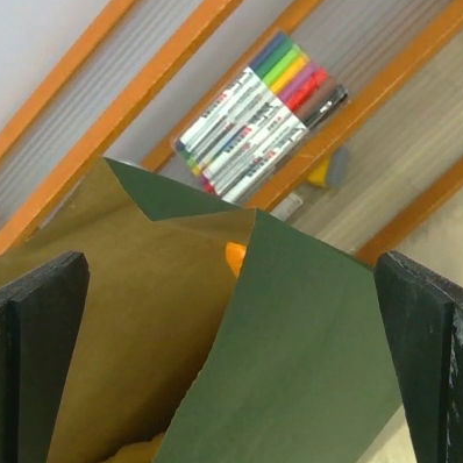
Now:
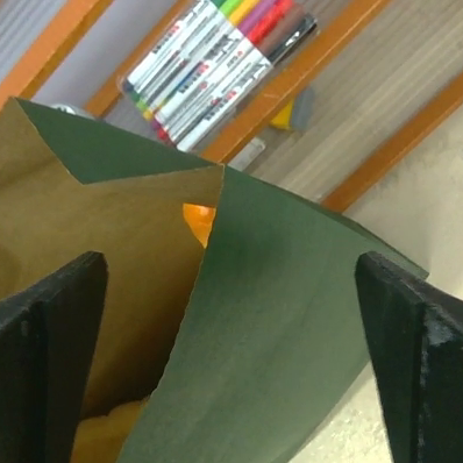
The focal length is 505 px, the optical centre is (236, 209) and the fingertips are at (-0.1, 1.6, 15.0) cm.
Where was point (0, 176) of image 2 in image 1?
[84, 216]
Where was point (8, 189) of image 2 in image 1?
[88, 229]
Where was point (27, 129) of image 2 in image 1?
[109, 179]
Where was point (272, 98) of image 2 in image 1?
[308, 158]
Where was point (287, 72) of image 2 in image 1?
[321, 135]
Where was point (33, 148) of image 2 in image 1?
[111, 195]
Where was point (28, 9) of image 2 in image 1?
[101, 83]
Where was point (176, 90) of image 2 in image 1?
[222, 149]
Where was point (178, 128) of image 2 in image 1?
[223, 183]
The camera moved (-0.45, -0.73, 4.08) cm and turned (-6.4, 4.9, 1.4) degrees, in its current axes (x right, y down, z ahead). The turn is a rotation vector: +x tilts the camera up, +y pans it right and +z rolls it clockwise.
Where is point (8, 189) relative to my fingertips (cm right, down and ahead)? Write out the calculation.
Match in image 1: (88, 229)
Lens distortion: small
Without the rotation = (88, 229) rotated by (6.4, -4.9, -1.4) degrees = (39, 177)
Parallax in x = 39 − 8 = 31 px
Pixels from centre = 39 − 236 = -197 px
Depth = (focal length × move right − pixels from centre × move ahead) ÷ parallax = (505 × (-0.45) − (-197) × 4.08) ÷ 31 = (-227.25 − (-803.76)) ÷ 31 = 576.51 ÷ 31 = 18.6 cm
Right of the camera = (x − centre x) × depth ÷ focal length = (8 − 236) × 18.6 ÷ 505 = -8.4 cm
Down from the camera = (y − centre y) × depth ÷ focal length = (189 − 209) × 18.6 ÷ 505 = -0.7 cm
From the fingertips = (right, down, depth) − fingertips = (-8.4, -0.7, 18.6) − (-0.1, 1.6, 15.0) = (-8.3, -2.3, 3.6) cm
Between the fingers? no
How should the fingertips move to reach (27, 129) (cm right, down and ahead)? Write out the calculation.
Match in image 1: (109, 179)
Lens distortion: small
Without the rotation = (109, 179) rotated by (6.4, -4.9, -1.4) degrees = (59, 124)
Parallax in x = 59 − 27 = 32 px
Pixels from centre = 59 − 236 = -177 px
Depth = (focal length × move right − pixels from centre × move ahead) ÷ parallax = (505 × (-0.45) − (-177) × 4.08) ÷ 32 = (-227.25 − (-722.16)) ÷ 32 = 494.91 ÷ 32 = 15.5 cm
Right of the camera = (x − centre x) × depth ÷ focal length = (27 − 236) × 15.5 ÷ 505 = -6.4 cm
Down from the camera = (y − centre y) × depth ÷ focal length = (129 − 209) × 15.5 ÷ 505 = -2.5 cm
From the fingertips = (right, down, depth) − fingertips = (-6.4, -2.5, 15.5) − (-0.1, 1.6, 15.0) = (-6.3, -4.1, 0.5) cm
Between the fingers? no
